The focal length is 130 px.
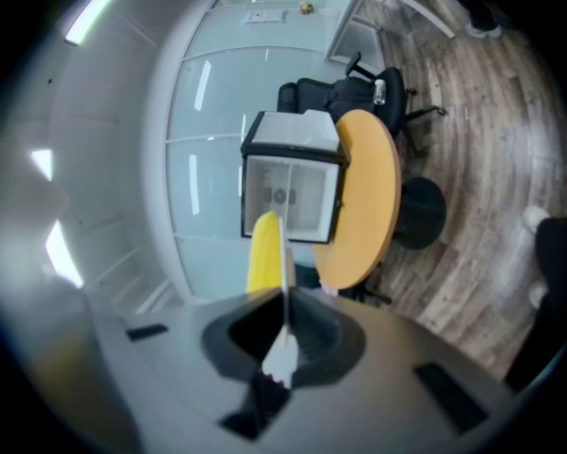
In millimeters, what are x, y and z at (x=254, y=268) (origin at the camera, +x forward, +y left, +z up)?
(143, 34, -50)

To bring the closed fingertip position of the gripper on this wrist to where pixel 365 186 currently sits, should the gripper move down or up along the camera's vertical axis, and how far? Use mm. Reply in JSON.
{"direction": "up", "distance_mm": 182}

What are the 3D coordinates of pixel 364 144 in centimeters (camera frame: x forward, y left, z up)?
(40.5, -29.0, 29.3)

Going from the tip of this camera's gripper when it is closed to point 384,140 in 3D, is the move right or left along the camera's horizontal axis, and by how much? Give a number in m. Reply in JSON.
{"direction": "right", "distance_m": 0.298}

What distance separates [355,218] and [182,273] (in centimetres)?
213.8

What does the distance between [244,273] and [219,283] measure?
1.455 ft

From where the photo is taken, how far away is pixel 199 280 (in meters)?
1.587

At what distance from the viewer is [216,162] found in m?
1.114

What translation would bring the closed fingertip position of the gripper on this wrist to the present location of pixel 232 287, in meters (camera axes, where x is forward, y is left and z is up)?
(1.501, 0.695, -0.795)

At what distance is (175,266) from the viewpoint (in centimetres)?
149.9

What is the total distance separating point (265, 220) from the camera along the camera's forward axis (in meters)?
0.157

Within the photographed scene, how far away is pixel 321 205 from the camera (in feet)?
2.478

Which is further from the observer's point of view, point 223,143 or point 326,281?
point 223,143

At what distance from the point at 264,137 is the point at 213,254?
1412 millimetres

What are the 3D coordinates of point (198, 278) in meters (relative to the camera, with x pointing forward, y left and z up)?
(1.576, 1.191, -0.757)

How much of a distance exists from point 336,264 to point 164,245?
6.619 ft

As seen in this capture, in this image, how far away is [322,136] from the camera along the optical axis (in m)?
0.495

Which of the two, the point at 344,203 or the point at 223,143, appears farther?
the point at 223,143

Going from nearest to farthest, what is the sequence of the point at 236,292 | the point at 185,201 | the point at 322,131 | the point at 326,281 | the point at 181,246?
the point at 322,131 < the point at 326,281 < the point at 185,201 < the point at 181,246 < the point at 236,292

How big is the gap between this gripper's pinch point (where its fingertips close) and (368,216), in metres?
0.401

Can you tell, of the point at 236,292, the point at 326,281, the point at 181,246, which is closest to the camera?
the point at 326,281

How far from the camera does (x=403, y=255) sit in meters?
0.847

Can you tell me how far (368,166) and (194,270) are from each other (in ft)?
6.760

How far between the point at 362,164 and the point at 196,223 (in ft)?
5.130

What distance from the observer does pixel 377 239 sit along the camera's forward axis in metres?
0.337

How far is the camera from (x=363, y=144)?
0.410 m

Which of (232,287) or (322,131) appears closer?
(322,131)
